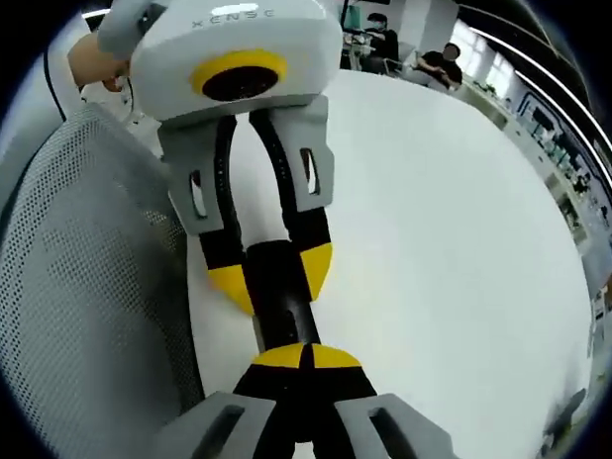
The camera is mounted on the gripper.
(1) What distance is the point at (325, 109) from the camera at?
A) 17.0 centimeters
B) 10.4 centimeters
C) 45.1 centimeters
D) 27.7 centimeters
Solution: B
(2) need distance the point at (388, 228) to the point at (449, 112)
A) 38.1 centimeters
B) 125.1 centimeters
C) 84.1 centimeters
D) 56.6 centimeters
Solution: D
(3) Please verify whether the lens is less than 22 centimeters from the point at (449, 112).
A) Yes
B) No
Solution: B
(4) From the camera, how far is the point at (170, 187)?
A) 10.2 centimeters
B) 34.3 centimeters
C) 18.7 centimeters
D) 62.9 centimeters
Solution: A
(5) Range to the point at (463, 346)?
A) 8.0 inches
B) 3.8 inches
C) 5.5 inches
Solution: C
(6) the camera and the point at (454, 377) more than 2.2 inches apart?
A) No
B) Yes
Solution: B
